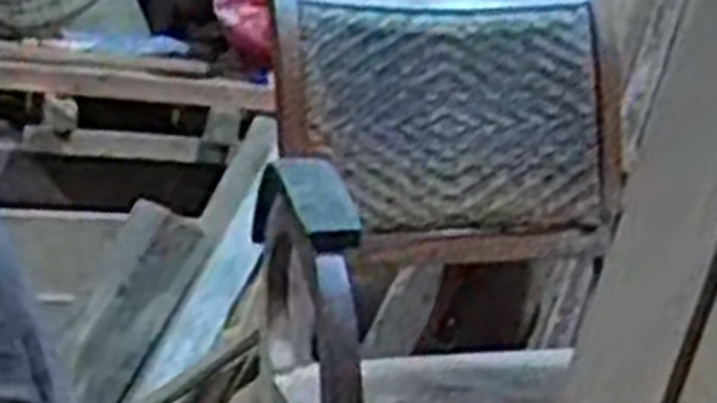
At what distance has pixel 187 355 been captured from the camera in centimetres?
191.7

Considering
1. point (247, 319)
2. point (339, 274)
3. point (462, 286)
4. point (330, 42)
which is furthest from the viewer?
point (247, 319)

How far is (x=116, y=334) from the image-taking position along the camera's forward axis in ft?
6.296

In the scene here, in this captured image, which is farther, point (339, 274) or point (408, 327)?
point (408, 327)

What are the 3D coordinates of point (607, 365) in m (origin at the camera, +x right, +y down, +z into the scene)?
(0.174, 0.115, 0.893)

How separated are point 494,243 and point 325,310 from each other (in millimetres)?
612

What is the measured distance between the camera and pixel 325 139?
1.547 meters

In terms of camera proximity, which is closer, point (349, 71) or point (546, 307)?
point (349, 71)

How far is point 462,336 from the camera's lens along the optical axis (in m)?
1.820

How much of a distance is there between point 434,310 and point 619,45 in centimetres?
50.9

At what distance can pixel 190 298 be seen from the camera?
6.462 ft

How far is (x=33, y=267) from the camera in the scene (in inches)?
78.36

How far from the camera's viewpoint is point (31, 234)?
2007 mm

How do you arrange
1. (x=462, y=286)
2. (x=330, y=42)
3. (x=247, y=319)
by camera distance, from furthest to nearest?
(x=247, y=319) > (x=462, y=286) > (x=330, y=42)

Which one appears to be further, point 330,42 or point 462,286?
point 462,286

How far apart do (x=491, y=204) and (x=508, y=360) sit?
249 millimetres

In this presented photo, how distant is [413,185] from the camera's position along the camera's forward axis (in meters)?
1.591

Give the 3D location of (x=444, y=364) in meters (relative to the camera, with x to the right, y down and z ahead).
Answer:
(0.098, 0.183, 1.441)

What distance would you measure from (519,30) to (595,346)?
825 millimetres

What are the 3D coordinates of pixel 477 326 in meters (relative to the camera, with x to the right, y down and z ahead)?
(0.167, 0.175, 1.793)

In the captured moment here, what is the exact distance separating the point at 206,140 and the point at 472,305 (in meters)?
0.587

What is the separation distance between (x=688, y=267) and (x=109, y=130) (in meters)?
1.406

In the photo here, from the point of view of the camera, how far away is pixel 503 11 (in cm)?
168.2
